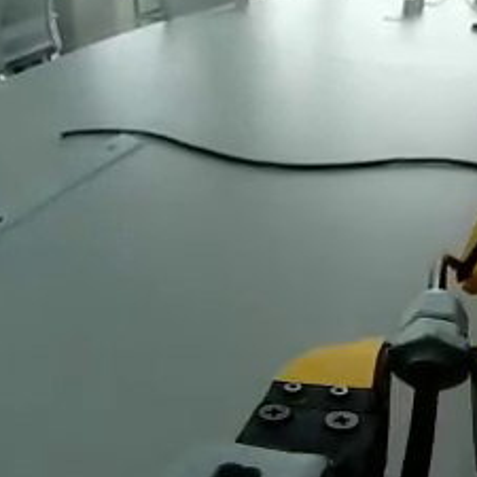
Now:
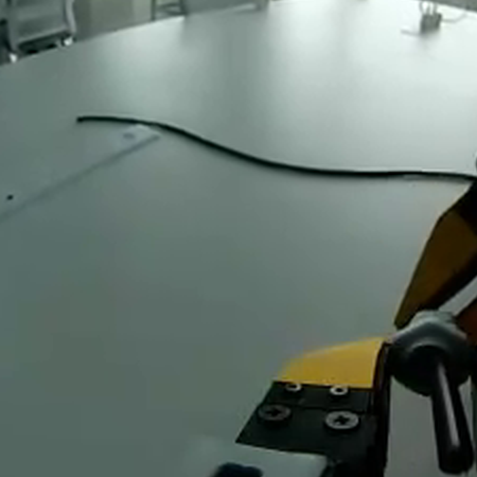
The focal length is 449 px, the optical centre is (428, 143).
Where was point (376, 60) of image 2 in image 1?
[359, 49]
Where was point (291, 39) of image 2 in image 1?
[272, 35]
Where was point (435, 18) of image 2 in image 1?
[417, 2]
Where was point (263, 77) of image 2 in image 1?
[246, 76]
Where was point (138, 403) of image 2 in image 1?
[137, 417]
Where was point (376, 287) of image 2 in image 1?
[368, 281]
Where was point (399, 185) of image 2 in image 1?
[386, 174]
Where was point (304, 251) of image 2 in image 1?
[293, 249]
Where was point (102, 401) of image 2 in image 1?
[102, 418]
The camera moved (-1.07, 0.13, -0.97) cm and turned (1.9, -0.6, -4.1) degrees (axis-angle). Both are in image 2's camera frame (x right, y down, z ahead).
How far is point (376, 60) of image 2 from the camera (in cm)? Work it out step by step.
Match in image 1: (359, 49)
Lens distortion: small
With the camera's turn undone = (359, 49) rotated by (-1.9, 0.6, 4.1) degrees = (371, 60)
Shift in x = 371 − 376 = -5 px, too small to triangulate
Estimated depth ≈ 100.2 cm
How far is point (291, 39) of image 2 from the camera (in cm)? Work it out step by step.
Match in image 1: (272, 35)
Lens distortion: too large to triangulate
Estimated depth ≈ 107.0 cm
